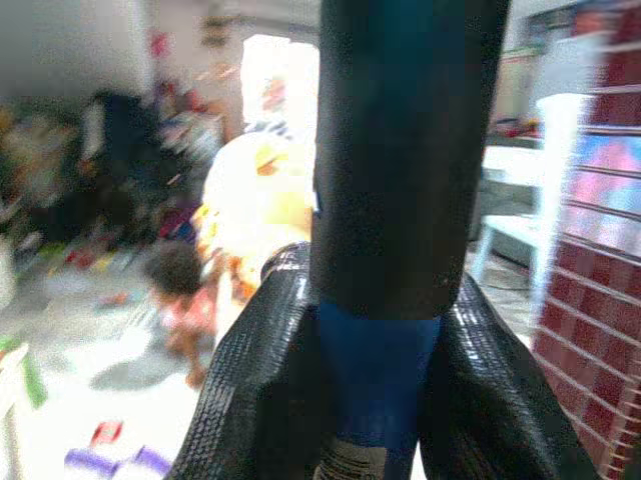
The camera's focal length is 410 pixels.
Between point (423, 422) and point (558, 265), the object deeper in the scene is point (558, 265).
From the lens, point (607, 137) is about 20.8 inches away.
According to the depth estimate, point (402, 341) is 2.3 inches from the camera.
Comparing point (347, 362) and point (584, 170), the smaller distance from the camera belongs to point (347, 362).
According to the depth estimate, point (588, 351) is 21.6 inches from the camera.
